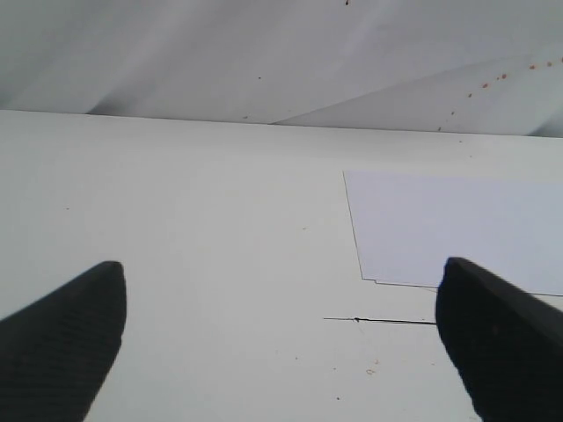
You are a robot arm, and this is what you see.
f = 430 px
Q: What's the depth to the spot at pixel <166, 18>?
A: Around 59.9 cm
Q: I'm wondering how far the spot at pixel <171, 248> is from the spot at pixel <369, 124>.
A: Around 41.6 cm
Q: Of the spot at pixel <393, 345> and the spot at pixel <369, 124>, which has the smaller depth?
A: The spot at pixel <393, 345>
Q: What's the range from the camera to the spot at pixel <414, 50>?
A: Around 63.8 cm
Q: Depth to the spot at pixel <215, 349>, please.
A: Around 32.9 cm
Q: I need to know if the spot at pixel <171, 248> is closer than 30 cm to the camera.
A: No
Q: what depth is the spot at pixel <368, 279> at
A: Around 40.6 cm
